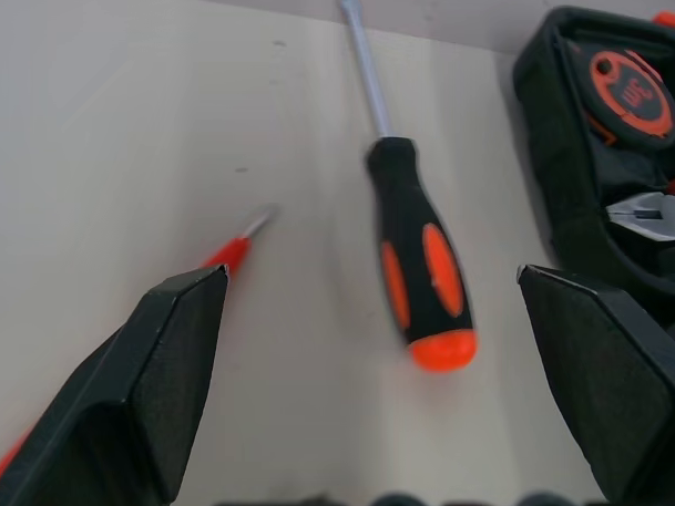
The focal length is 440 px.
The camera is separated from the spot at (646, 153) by 20.1 centimetres.
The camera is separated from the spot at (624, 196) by 19.0 centimetres.
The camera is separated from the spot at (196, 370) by 7.9 centimetres.
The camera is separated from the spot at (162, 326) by 6.9 centimetres.
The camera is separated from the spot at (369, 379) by 14.5 centimetres.
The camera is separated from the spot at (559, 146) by 19.1 centimetres.
